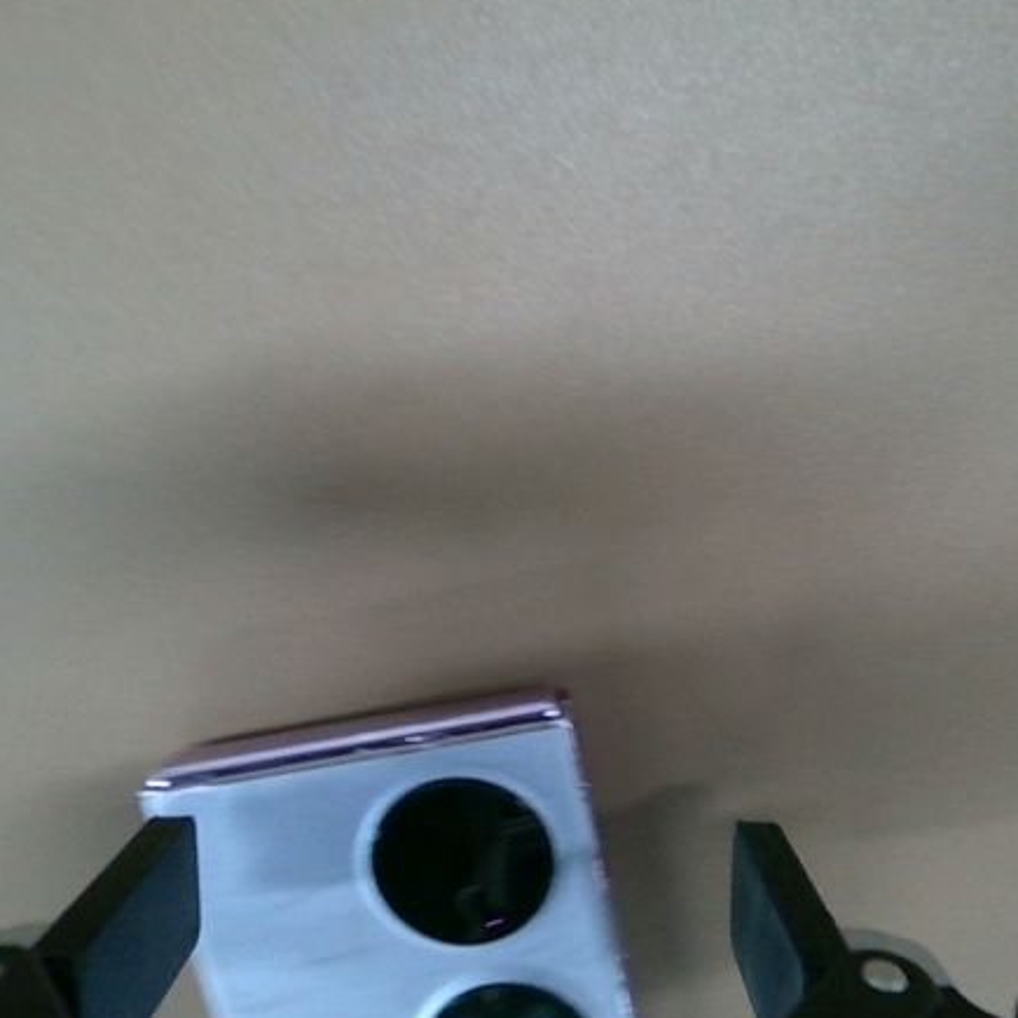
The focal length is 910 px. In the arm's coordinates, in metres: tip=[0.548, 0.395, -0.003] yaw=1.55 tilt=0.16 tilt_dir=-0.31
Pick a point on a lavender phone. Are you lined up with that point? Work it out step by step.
Lavender phone: pixel (394, 888)
Spot straight below the gripper: (467, 842)
Offset right in the picture: about -0.011 m
Offset up in the picture: about 0.000 m
Picture right, in the arm's axes = (cos(yaw), sin(yaw)) = (cos(1.55), sin(1.55)) = (0.021, 1.000)
Picture up, in the arm's axes = (-sin(yaw), cos(yaw)) = (-1.000, 0.021)
Move = offset right * picture right + offset up * picture up = -0.011 * (0.021, 1.000) + 0.000 * (-1.000, 0.021) = (0.000, -0.011) m
Goal = tip + move = (0.548, 0.395) + (0.000, -0.011) = (0.548, 0.384) m
Distance to move = sqrt(0.000^2 + (-0.011)^2) = 0.011 m
Lined up (within 0.02 m)? 0.011 < 0.02, so yes
